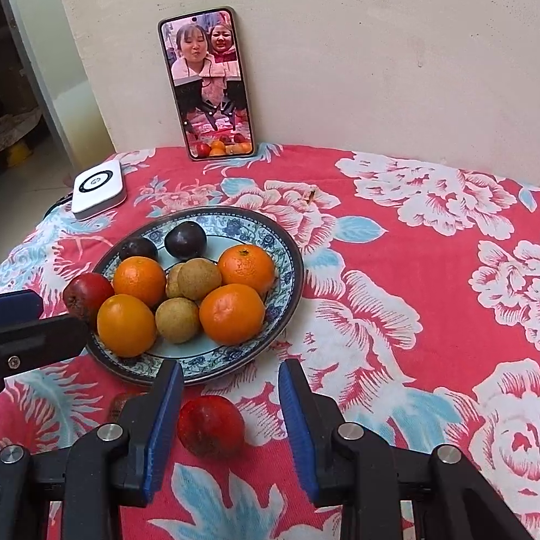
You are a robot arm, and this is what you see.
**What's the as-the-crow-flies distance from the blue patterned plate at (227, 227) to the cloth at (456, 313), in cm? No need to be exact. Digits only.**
17

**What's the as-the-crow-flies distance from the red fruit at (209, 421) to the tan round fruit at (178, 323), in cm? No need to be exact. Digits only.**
6

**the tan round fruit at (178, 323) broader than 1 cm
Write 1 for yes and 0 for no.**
1

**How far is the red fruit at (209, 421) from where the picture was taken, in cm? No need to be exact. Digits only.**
13

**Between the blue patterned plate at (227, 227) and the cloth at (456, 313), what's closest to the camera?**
cloth

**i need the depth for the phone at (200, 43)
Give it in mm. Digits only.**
257

